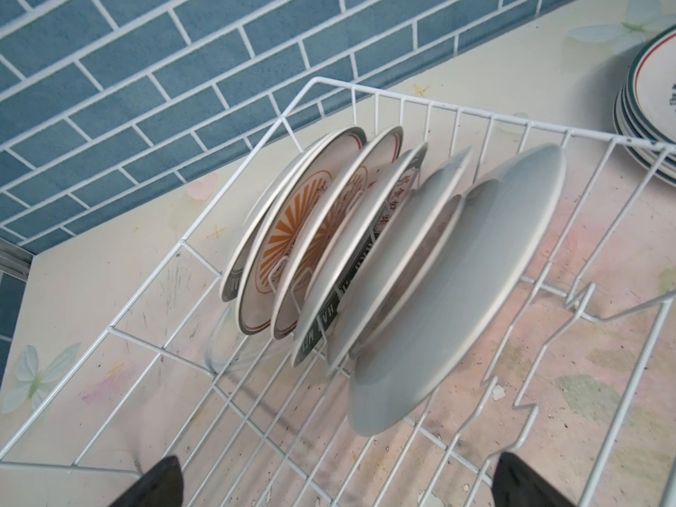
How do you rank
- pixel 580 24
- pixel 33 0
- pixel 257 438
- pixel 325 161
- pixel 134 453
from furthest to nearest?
1. pixel 580 24
2. pixel 33 0
3. pixel 134 453
4. pixel 257 438
5. pixel 325 161

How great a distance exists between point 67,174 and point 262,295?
1.444 ft

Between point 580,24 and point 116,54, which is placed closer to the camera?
point 116,54

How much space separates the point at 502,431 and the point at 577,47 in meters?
0.439

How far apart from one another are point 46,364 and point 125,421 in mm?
167

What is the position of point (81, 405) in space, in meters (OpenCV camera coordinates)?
(-0.302, 0.167, 0.354)

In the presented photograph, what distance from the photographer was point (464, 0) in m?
0.461

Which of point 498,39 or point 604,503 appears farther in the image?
point 498,39

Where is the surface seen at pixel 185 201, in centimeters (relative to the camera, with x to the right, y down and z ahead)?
(-23.0, -7.0, 48.1)

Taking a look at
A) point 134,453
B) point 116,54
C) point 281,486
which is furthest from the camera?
point 116,54

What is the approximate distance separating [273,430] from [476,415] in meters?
0.181

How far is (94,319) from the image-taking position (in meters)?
0.414

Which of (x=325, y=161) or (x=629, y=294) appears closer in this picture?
(x=325, y=161)

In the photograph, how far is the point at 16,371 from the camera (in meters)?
0.406

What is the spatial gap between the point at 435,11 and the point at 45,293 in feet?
2.206

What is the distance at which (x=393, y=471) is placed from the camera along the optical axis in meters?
0.242

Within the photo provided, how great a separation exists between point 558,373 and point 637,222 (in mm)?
156

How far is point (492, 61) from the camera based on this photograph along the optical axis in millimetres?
449

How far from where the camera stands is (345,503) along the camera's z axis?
24.1 cm

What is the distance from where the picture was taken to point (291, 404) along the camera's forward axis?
0.291 meters

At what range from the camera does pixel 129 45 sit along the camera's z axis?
0.388 meters

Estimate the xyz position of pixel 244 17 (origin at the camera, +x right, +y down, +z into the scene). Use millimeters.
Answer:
(-112, -259, 402)

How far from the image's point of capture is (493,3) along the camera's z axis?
0.475 meters
